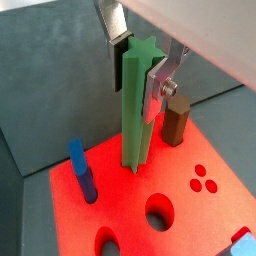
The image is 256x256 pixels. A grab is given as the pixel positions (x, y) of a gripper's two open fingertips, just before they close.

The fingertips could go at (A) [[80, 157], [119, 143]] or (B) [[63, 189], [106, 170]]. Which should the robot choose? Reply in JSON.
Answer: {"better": "B", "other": "finger_hits_object"}

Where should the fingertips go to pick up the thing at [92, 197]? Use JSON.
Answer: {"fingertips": [[69, 183], [98, 166]]}

